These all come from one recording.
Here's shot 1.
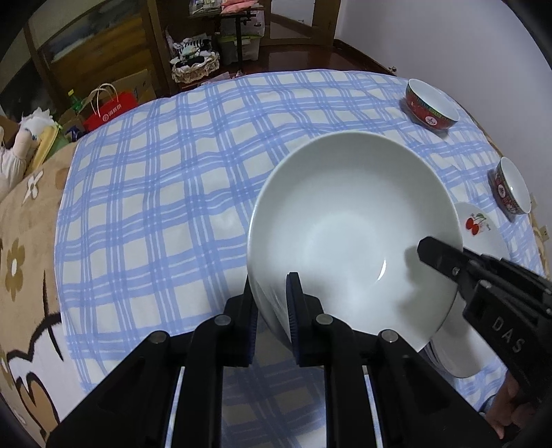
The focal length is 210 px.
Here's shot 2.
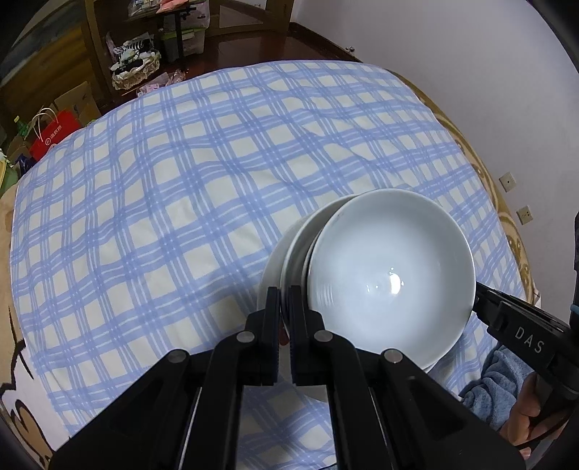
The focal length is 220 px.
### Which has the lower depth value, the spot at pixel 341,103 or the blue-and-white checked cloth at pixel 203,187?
blue-and-white checked cloth at pixel 203,187

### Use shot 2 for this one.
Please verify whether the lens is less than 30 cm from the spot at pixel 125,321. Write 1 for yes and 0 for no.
1

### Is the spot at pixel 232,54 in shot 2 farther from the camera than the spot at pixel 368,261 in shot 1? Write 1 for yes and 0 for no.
1

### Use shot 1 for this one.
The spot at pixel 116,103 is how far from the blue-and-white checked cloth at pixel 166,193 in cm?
75.3

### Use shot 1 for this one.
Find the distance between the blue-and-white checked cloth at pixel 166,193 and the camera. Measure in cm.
21.1

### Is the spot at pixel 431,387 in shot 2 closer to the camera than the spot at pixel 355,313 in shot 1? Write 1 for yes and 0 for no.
1

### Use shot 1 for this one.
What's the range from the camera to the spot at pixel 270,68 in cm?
117.1

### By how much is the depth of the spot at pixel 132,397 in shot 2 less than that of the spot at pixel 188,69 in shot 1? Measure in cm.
75.8

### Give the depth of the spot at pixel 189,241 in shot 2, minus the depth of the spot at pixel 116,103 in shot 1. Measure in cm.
-35.5

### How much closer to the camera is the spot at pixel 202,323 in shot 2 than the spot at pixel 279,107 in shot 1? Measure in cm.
7.3

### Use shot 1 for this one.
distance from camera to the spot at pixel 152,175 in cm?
22.3

